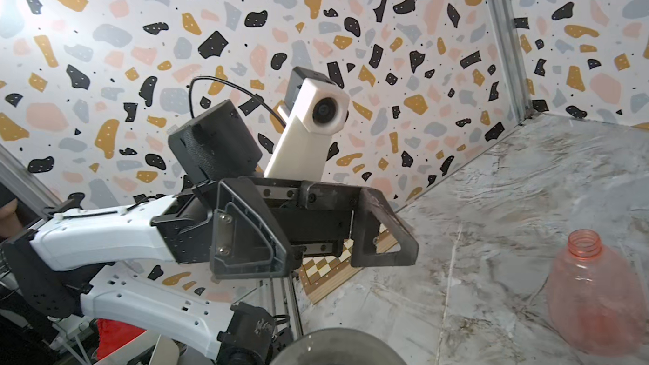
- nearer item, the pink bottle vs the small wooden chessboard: the pink bottle
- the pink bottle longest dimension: 0.139 m
